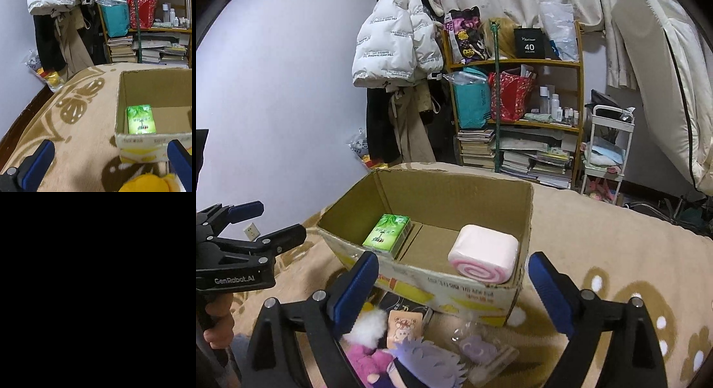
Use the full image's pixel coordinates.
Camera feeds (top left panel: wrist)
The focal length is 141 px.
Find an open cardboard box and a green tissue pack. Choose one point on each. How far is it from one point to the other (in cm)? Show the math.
Open cardboard box: at (179, 87), depth ~ 27.8 cm
Green tissue pack: at (141, 119), depth ~ 27.2 cm
Offset in the image plane ~ 11.1 cm
Depth offset = 27.8 - 27.2 = 0.6 cm
Distance = sqrt(offset in the image plane**2 + depth offset**2) = sqrt(11.1**2 + 0.6**2) = 11.1 cm
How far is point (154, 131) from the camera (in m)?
0.25
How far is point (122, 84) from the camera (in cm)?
26.1
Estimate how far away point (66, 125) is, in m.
0.36
